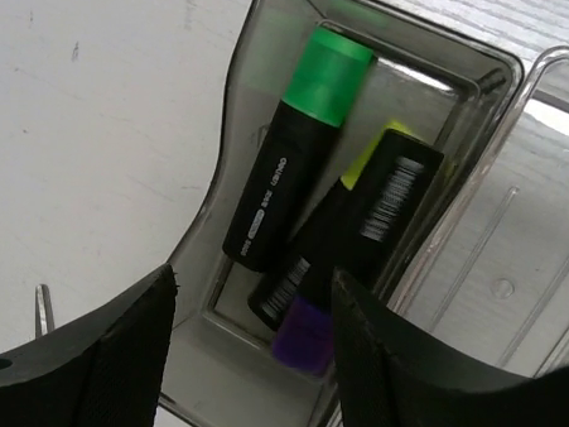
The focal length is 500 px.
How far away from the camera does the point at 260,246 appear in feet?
0.715

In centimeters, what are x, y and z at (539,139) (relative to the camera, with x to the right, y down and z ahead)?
(9.9, -2.9, 19.3)

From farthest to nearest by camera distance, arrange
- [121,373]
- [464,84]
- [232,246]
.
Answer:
[232,246] → [464,84] → [121,373]

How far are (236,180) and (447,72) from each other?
94mm

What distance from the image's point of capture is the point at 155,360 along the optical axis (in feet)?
0.397

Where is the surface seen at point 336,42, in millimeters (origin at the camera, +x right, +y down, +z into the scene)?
(20, -65, 191)

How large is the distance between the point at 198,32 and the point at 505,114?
0.143 m

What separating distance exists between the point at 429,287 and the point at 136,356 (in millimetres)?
145

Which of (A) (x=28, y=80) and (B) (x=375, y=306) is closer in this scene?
(B) (x=375, y=306)

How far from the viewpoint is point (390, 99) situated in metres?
0.204

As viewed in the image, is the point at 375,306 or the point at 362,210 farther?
the point at 362,210

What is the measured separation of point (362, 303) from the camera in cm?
11.3

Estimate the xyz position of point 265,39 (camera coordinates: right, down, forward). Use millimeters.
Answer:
(-6, -57, 163)

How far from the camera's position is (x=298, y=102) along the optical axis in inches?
7.81

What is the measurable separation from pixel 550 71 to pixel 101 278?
9.05 inches

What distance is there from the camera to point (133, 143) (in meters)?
0.243

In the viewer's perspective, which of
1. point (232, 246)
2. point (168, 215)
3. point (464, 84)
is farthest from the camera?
point (168, 215)

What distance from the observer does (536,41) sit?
0.187 m

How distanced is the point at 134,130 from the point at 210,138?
41mm

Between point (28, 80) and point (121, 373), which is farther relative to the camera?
point (28, 80)

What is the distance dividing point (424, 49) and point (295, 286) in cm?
10.7

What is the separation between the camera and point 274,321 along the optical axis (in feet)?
0.729

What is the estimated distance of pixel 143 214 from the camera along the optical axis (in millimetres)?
248
